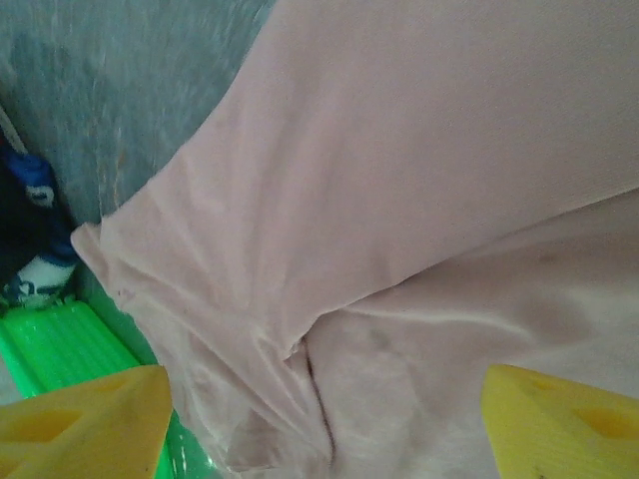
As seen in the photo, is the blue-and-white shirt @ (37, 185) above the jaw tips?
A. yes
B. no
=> A.
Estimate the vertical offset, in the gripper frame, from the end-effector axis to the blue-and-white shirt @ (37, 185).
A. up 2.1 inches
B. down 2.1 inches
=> B.
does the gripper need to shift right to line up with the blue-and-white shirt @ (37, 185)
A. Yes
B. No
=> B.
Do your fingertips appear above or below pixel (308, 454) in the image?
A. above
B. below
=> A.
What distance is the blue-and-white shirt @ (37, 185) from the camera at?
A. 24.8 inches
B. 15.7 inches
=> B.
